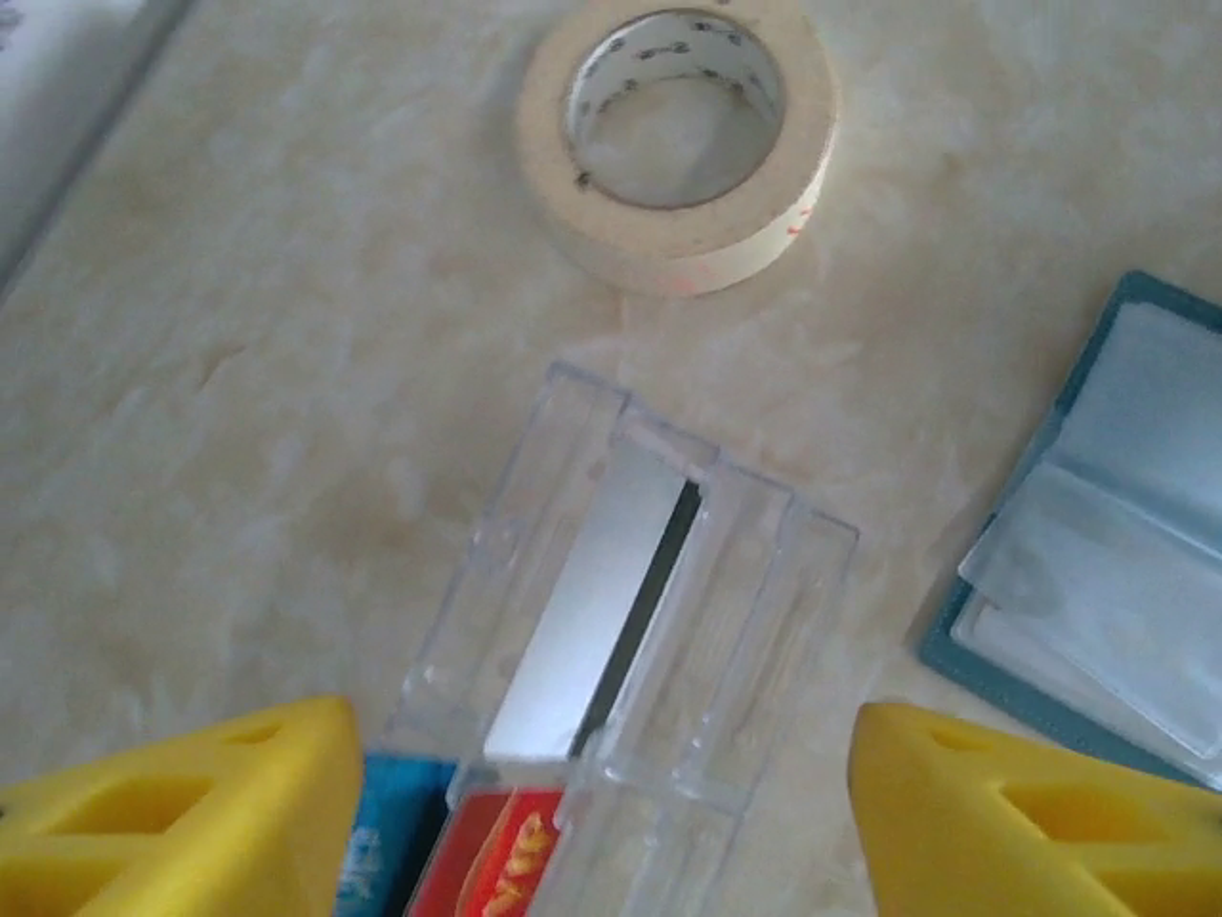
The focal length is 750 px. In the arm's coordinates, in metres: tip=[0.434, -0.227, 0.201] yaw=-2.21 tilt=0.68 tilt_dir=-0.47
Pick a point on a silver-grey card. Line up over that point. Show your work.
Silver-grey card: pixel (594, 612)
Spot straight below the gripper: (673, 665)
Offset right in the image ~ -0.017 m
Offset up in the image ~ 0.017 m
Image right, in the arm's axes = (cos(yaw), sin(yaw)) = (cos(-2.21), sin(-2.21)) = (-0.597, -0.803)
Image up, in the arm's axes = (-sin(yaw), cos(yaw)) = (0.803, -0.597)
Move = offset right * image right + offset up * image up = -0.017 * (-0.597, -0.803) + 0.017 * (0.803, -0.597) = (0.024, 0.004) m
Goal = tip + move = (0.434, -0.227) + (0.024, 0.004) = (0.458, -0.223) m
Distance to move = sqrt(0.024**2 + 0.004**2) = 0.024 m
Lined up to begin with (within 0.02 m)? 0.024 >= 0.02, so no
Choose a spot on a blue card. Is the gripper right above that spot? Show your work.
Blue card: pixel (384, 841)
Spot straight below the gripper: (673, 665)
Offset right in the image ~ -0.069 m
Offset up in the image ~ -0.039 m
Image right, in the arm's axes = (cos(yaw), sin(yaw)) = (cos(-2.21), sin(-2.21)) = (-0.597, -0.803)
Image up, in the arm's axes = (-sin(yaw), cos(yaw)) = (0.803, -0.597)
Move = offset right * image right + offset up * image up = -0.069 * (-0.597, -0.803) + (-0.039) * (0.803, -0.597) = (0.010, 0.079) m
Goal = tip + move = (0.434, -0.227) + (0.010, 0.079) = (0.444, -0.148) m
Distance to move = sqrt(0.010**2 + 0.079**2) = 0.080 m
Lined up (within 0.02 m)? 0.080 >= 0.02, so no
